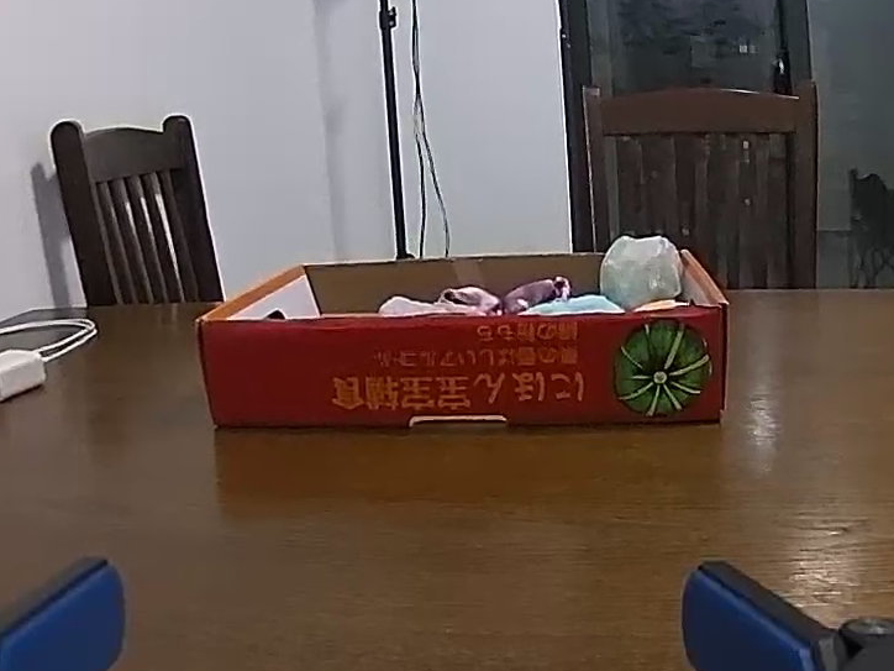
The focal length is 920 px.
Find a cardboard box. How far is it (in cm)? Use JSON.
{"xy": [304, 351], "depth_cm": 55.5}
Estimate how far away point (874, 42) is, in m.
2.03
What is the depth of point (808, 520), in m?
0.39
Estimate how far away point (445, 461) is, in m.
0.50
